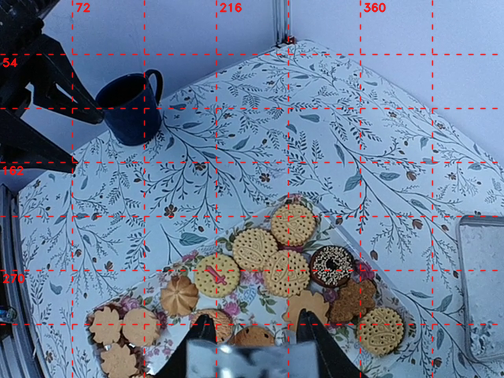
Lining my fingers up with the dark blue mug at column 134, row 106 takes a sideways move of 0.166 meters left.
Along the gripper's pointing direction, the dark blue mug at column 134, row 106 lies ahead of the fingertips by 0.293 meters.
